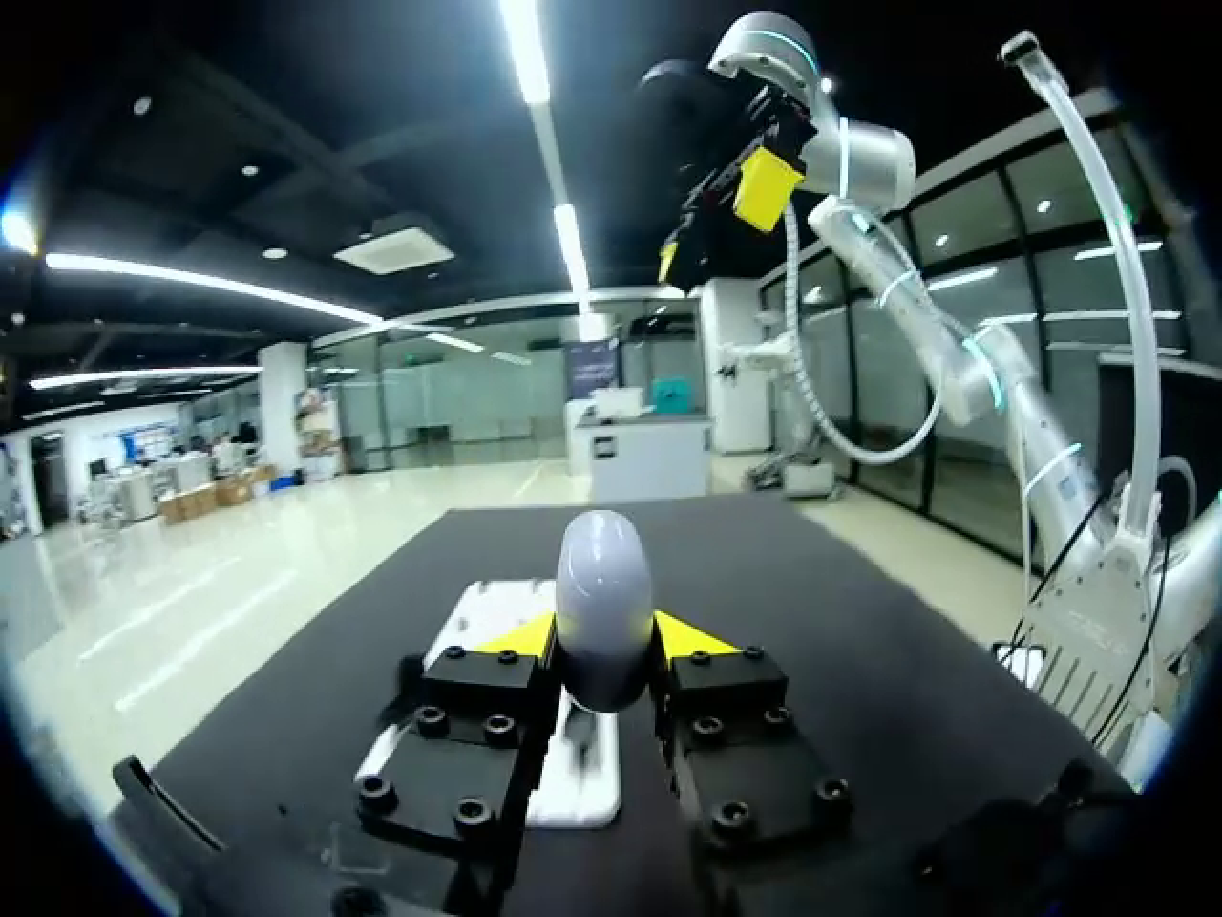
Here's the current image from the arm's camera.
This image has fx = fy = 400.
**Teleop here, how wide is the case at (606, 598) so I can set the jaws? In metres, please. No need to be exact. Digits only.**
0.03

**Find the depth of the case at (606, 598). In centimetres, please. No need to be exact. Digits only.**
10

